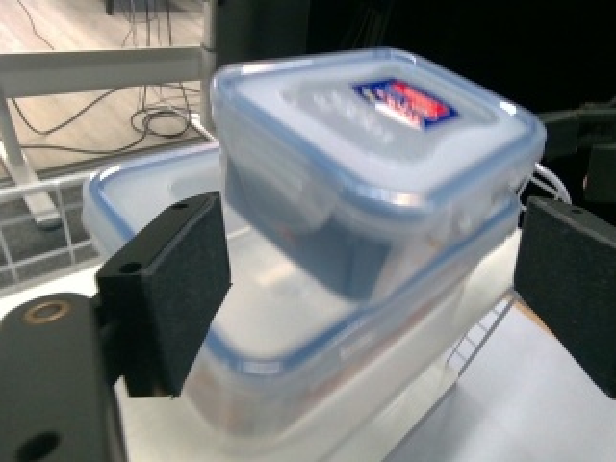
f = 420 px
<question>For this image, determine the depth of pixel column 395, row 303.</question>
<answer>about 158 millimeters</answer>
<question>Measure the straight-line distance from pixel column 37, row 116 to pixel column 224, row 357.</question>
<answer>about 2055 millimeters</answer>
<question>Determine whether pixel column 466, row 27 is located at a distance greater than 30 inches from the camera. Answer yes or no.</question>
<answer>yes</answer>
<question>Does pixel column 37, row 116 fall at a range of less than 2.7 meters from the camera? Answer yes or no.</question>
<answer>yes</answer>
